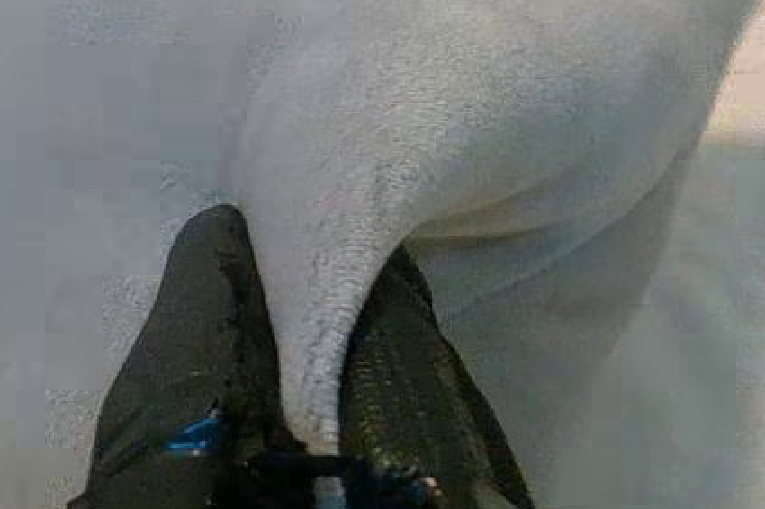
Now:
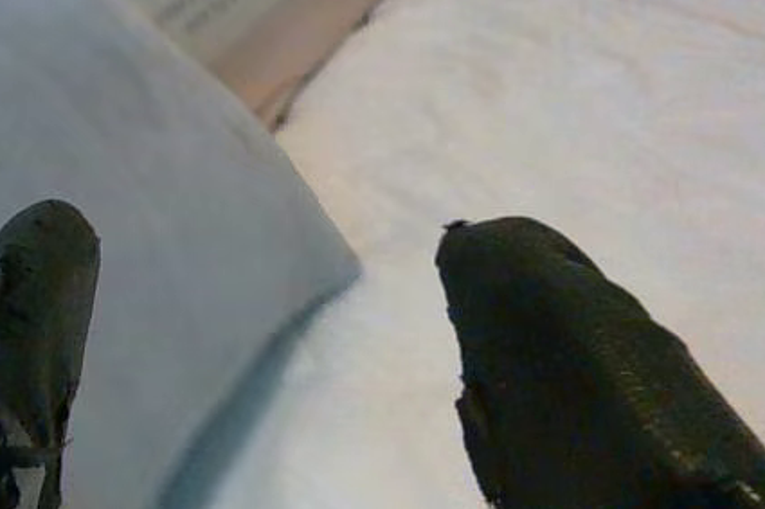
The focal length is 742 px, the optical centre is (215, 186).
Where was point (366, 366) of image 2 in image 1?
hidden
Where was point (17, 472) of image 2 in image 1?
on the gripper
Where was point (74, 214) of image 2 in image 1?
on the gripper
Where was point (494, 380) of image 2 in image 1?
on the gripper
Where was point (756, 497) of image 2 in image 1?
on the gripper
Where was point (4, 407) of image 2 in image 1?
on the gripper
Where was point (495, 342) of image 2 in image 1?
on the gripper
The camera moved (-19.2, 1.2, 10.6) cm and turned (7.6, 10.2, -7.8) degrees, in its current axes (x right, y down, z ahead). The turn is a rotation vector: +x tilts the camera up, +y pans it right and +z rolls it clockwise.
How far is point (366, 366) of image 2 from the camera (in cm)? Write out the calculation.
Same point in image 1: hidden, so can't triangulate
Estimated depth ≈ 36.7 cm
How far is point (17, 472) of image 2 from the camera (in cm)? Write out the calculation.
Same point in image 1: it moves with the camera, so can't triangulate
Estimated depth ≈ 6.7 cm
